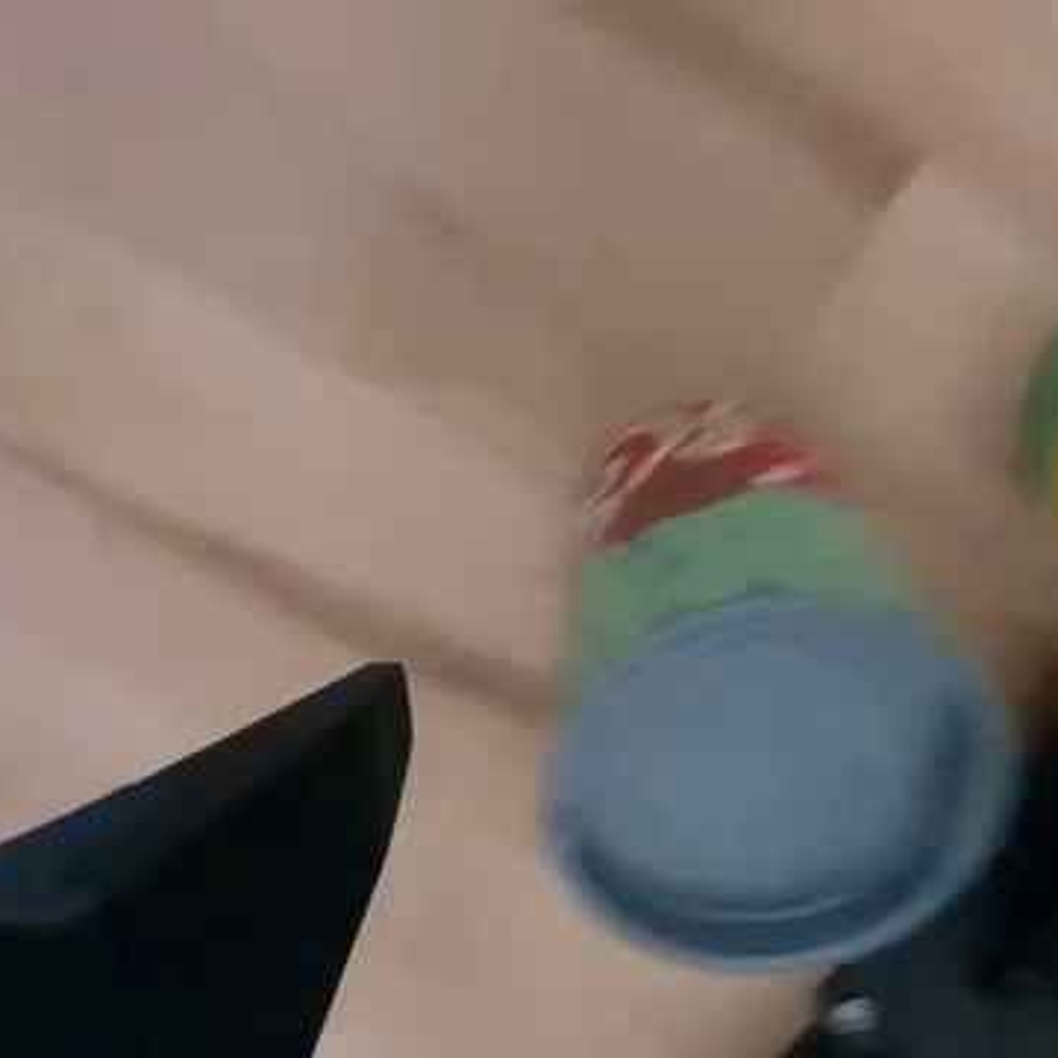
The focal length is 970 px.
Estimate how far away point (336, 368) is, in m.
0.192
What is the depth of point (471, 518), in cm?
20.9
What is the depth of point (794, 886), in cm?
15.4
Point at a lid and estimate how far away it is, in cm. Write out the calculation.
Position in the image: (783, 765)
Endpoints: (553, 783), (1009, 783)
Apparent span = 1009 - 553 = 456 px
True span ≈ 6.8 cm
Distance = focal length · true span / apparent span = 970 · 6.8 / 456 = 14.5 cm
